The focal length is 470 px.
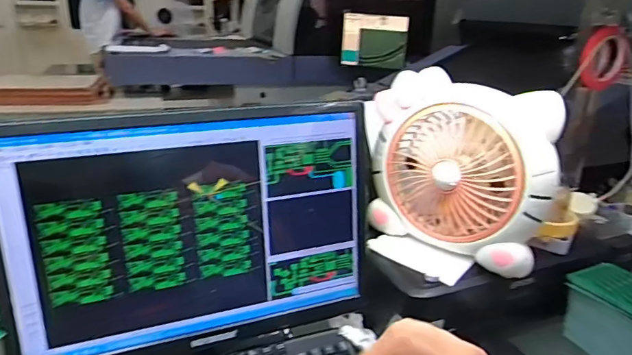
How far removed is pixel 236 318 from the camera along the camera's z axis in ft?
2.003

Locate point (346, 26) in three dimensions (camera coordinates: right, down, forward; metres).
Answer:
(0.158, -0.783, 2.453)

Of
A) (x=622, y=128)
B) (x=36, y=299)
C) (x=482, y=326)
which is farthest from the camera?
(x=622, y=128)

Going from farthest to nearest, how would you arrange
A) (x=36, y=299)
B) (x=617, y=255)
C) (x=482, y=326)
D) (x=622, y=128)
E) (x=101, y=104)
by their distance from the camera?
(x=101, y=104)
(x=622, y=128)
(x=617, y=255)
(x=482, y=326)
(x=36, y=299)

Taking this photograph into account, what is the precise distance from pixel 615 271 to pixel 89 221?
0.717m

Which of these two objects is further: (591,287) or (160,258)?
(591,287)

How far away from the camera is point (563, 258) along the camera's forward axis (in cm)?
71.2

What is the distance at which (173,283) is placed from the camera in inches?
22.29

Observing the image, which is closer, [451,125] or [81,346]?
[81,346]

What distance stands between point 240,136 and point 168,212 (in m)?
0.121

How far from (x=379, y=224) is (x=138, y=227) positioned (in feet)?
1.208

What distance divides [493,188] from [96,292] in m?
0.501

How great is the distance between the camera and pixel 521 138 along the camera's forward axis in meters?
0.628

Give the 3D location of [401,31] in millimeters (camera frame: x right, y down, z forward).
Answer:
(406, -697, 2254)

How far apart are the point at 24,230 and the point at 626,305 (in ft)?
2.412

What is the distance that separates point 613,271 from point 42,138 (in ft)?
2.525

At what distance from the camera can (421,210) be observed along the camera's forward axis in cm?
74.7

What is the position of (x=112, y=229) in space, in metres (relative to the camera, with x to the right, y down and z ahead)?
(-0.227, 0.058, 0.530)

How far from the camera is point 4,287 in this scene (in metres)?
0.499

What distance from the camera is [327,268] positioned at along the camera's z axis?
64.1 centimetres

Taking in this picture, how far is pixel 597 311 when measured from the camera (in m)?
0.653

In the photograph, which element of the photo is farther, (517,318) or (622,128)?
(622,128)

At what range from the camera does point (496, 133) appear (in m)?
0.611
